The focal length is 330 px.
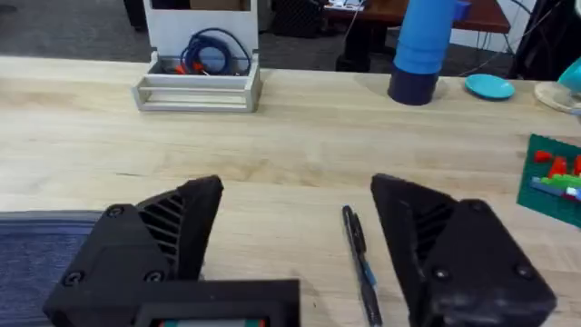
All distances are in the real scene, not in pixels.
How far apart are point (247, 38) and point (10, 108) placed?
1.287ft

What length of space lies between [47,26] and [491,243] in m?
4.28

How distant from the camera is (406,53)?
50.5 cm

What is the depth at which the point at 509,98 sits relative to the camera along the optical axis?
22.25 inches

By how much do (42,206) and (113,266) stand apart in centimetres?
34.3

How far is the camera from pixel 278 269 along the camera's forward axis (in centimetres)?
31.5

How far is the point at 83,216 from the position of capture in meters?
0.24

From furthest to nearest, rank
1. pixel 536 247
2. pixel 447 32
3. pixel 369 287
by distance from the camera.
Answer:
pixel 447 32 > pixel 536 247 > pixel 369 287

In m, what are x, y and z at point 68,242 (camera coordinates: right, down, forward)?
(-0.163, 0.061, 0.239)

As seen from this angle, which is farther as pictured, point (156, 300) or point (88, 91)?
point (88, 91)

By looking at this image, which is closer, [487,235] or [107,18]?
[487,235]

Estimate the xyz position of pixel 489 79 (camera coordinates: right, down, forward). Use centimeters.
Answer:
(35.2, -14.3, 59.7)

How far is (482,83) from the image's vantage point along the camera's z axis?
1.930 feet

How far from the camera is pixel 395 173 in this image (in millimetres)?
419

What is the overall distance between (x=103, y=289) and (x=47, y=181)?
15.16 inches

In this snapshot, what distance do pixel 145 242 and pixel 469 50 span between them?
3262 millimetres

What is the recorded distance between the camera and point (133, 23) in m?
3.17

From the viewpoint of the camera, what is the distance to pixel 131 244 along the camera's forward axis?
0.12m

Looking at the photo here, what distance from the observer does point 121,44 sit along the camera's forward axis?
2.98 meters

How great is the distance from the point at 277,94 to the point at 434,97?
266 mm

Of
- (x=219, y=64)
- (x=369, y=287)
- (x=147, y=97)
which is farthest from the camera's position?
(x=219, y=64)

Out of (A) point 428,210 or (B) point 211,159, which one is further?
(B) point 211,159

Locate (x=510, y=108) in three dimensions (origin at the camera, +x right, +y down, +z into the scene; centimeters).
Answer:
(35.1, -8.1, 53.9)
